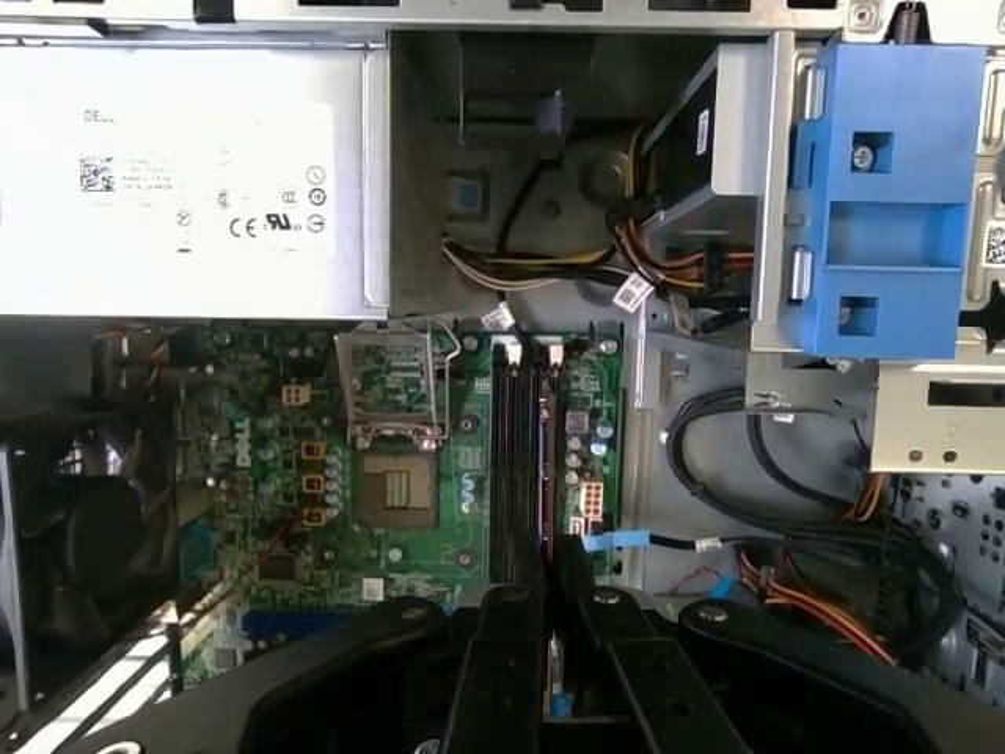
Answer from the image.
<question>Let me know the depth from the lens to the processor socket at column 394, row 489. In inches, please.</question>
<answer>13.1</answer>
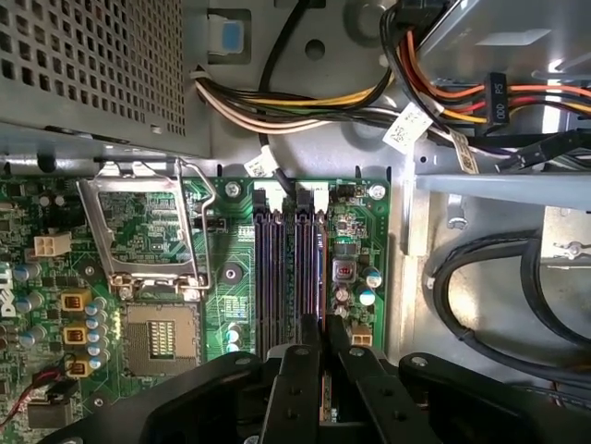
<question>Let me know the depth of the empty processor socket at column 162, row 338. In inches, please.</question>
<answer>7.6</answer>
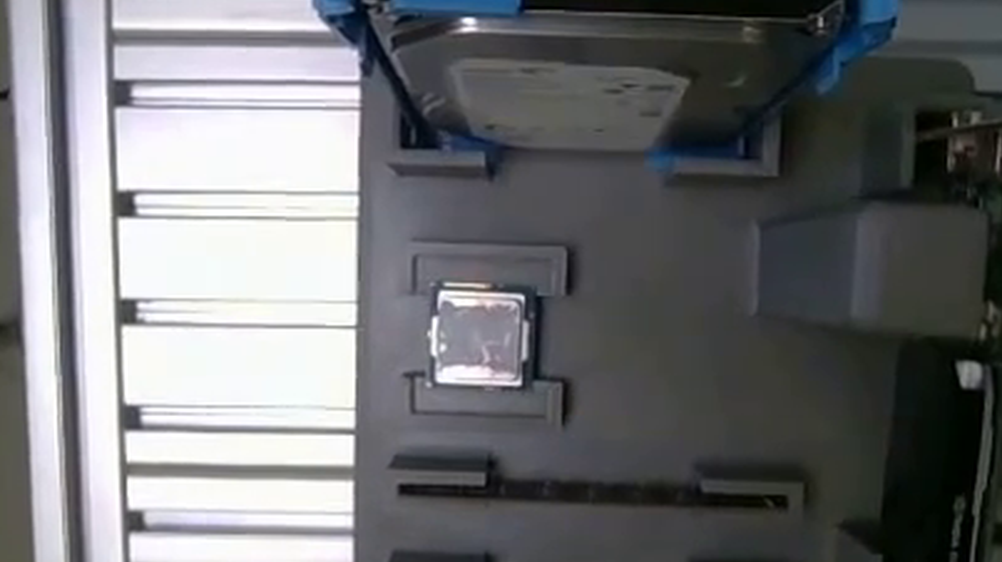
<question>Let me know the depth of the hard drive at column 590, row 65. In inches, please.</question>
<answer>9.0</answer>
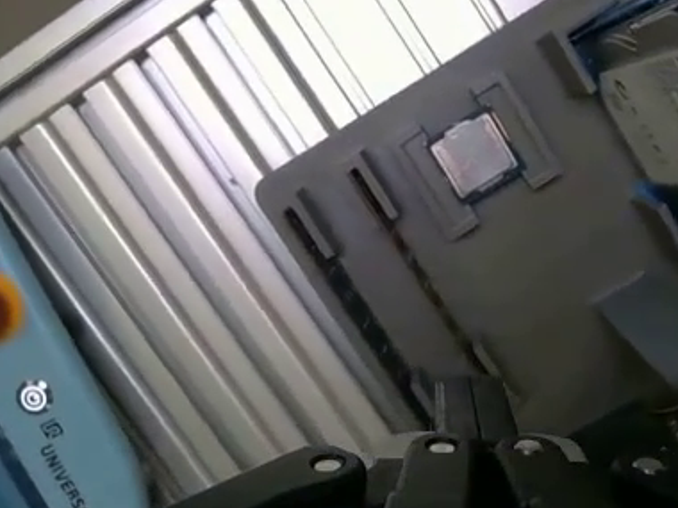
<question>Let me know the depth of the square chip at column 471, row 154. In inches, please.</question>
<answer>13.3</answer>
